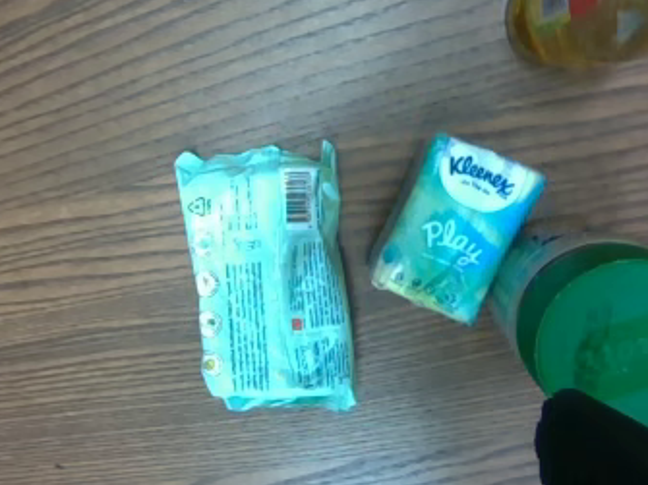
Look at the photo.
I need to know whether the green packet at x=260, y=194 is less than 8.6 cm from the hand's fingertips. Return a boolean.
false
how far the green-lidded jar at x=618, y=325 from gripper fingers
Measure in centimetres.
~17.6 cm
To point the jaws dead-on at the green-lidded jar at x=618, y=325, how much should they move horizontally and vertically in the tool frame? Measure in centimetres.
right: 12.9 cm / down: 6.0 cm
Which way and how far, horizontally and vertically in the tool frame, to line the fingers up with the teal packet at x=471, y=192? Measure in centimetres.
right: 9.8 cm / down: 4.2 cm
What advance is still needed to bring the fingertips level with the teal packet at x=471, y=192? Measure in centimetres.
~17.2 cm
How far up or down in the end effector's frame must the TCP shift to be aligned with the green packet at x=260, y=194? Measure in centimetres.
down: 5.3 cm
